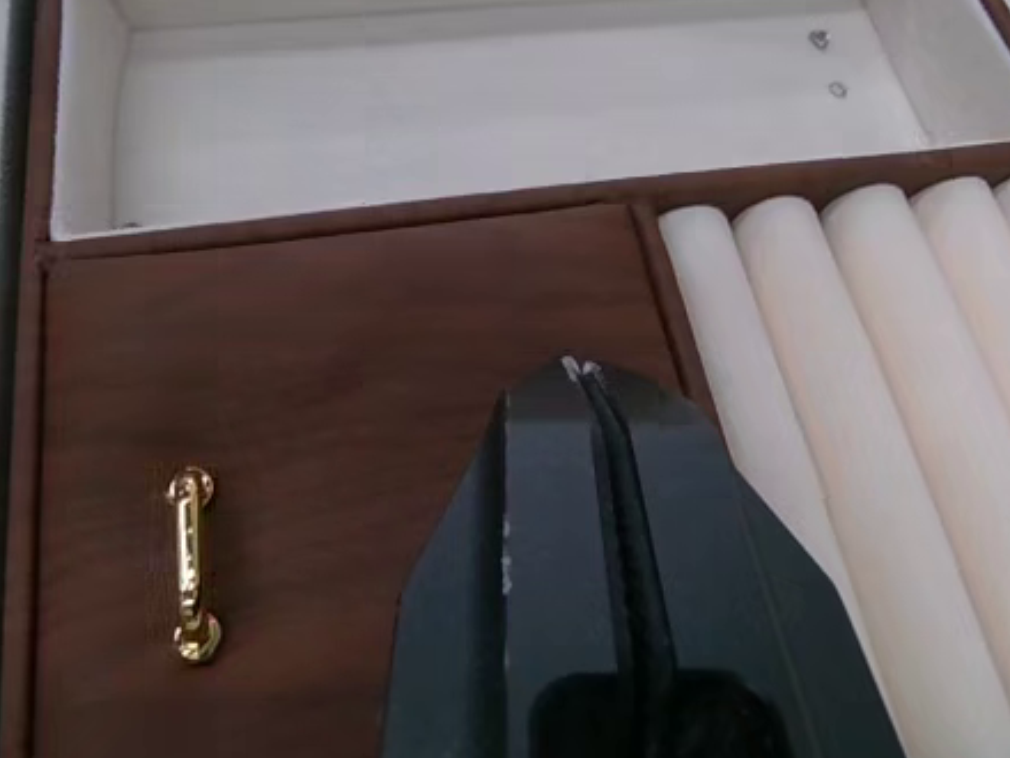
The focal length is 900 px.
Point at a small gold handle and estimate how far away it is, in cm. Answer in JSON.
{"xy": [189, 566], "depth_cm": 9.5}
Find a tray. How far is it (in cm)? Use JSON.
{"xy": [350, 428], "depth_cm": 10.5}
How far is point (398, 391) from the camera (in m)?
0.107
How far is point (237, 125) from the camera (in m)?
0.160
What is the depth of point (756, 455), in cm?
11.7
